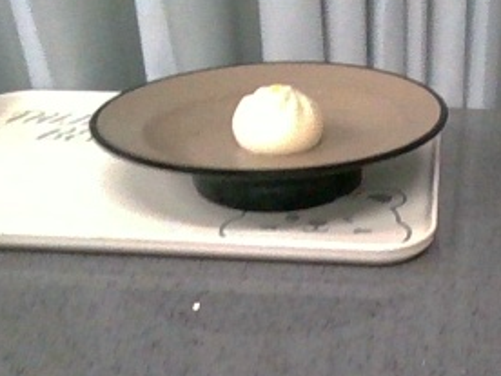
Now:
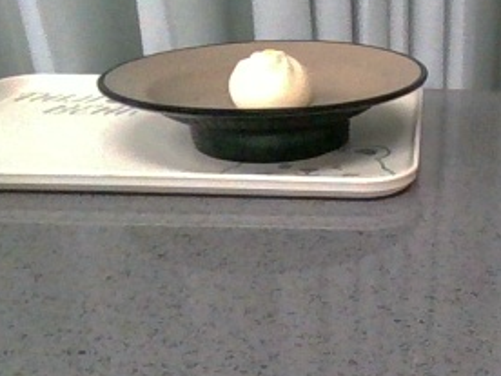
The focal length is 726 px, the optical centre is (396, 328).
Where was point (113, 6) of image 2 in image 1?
[112, 12]
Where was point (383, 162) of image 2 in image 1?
[399, 213]
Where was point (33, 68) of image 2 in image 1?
[28, 79]
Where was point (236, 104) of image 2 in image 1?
[241, 148]
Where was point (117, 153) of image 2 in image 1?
[115, 197]
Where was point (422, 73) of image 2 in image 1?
[441, 113]
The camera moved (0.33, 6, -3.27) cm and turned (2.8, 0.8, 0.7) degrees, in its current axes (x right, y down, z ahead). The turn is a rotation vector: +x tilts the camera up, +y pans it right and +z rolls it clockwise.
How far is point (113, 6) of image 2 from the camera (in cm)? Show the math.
Match in image 1: (112, 12)
Lens distortion: small
Without the rotation = (112, 12) rotated by (-2.8, -0.8, -0.7) degrees = (102, 55)
Disparity in y = 55 - 6 = 49 px
Pixels from centre = 55 - 328 = -273 px
Depth = (focal length * move down - pixels from centre * move ahead) / disparity = (726 * 6 - (-273) * (-3.27)) / 49 = (4356 - 892.71) / 49 = 3463.29 / 49 = 70.7 cm
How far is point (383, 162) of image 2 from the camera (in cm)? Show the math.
Match in image 1: (399, 213)
Lens distortion: small
Without the rotation = (399, 213) rotated by (-2.8, -0.8, -0.7) degrees = (388, 249)
Disparity in y = 249 - 162 = 87 px
Pixels from centre = 249 - 328 = -79 px
Depth = (focal length * move down - pixels from centre * move ahead) / disparity = (726 * 6 - (-79) * (-3.27)) / 87 = (4356 - 258.33) / 87 = 4097.67 / 87 = 47.1 cm
